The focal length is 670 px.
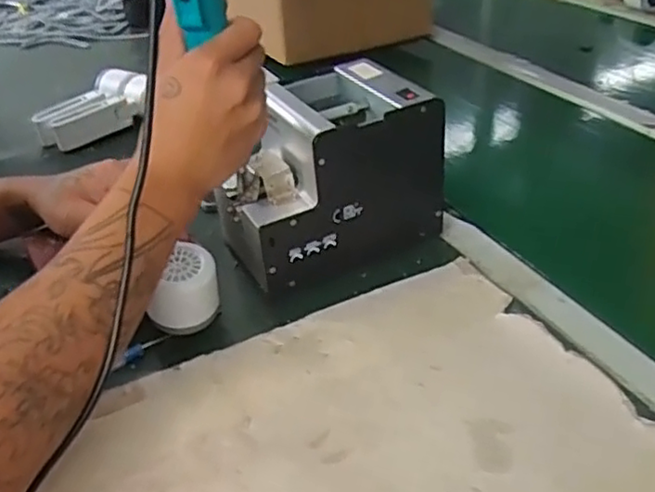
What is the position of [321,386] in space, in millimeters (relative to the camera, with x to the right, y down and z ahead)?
(-4, 104, 495)

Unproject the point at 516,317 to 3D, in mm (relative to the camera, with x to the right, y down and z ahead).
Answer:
(150, 57, 531)

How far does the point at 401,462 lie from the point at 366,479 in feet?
0.086

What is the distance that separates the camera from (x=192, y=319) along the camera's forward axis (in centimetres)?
52.9

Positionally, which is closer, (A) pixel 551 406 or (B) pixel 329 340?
(A) pixel 551 406

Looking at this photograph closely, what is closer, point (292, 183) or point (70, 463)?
point (70, 463)

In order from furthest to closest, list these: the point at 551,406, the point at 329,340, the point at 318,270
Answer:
the point at 318,270, the point at 329,340, the point at 551,406

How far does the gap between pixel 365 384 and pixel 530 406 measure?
0.117m

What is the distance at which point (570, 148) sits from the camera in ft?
5.528

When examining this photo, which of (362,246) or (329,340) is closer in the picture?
(329,340)

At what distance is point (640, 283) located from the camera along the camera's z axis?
0.911 m

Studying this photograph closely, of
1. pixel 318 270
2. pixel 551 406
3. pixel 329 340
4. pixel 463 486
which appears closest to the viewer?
pixel 463 486

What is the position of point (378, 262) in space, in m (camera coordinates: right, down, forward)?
(0.047, 0.015, 0.613)

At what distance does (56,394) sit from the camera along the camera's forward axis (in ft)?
1.257

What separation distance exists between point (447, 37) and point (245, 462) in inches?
35.76

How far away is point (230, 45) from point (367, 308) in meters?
0.238

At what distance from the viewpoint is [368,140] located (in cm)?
54.5

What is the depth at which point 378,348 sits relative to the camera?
52.3 cm

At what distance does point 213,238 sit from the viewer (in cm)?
68.6

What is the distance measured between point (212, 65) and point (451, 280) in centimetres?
27.4

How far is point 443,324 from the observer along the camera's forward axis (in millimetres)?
540

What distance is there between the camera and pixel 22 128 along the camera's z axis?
929 mm

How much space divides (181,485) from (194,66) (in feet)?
0.920
